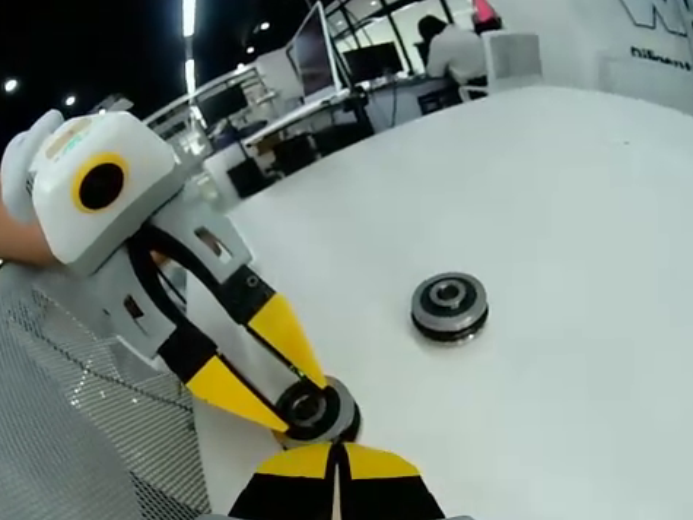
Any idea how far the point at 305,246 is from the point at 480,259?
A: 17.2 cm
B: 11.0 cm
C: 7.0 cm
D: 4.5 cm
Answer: A: 17.2 cm
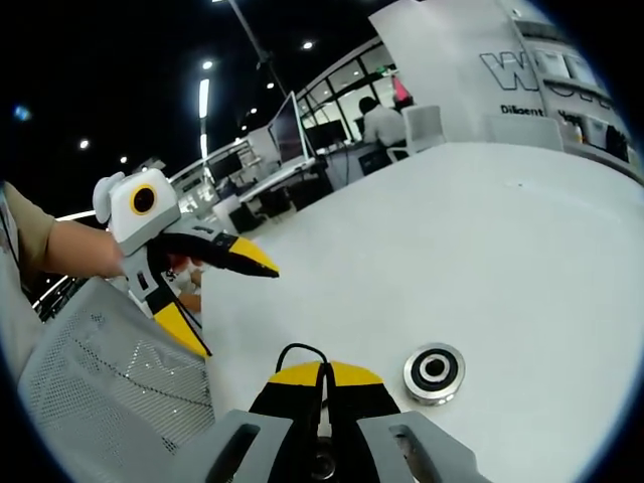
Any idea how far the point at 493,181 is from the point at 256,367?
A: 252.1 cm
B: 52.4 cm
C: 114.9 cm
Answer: B: 52.4 cm
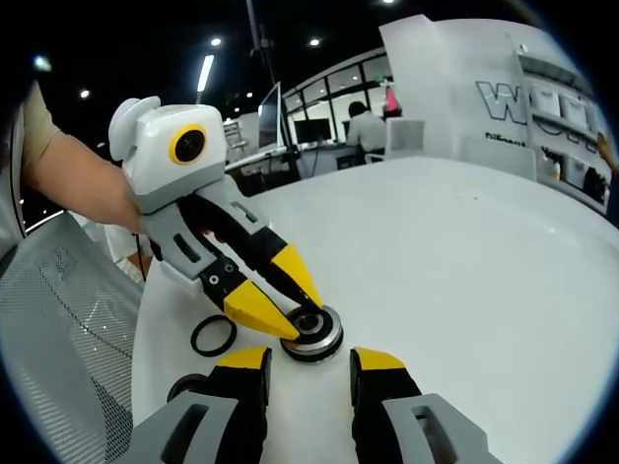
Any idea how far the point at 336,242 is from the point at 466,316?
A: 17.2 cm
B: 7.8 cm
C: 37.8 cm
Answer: A: 17.2 cm
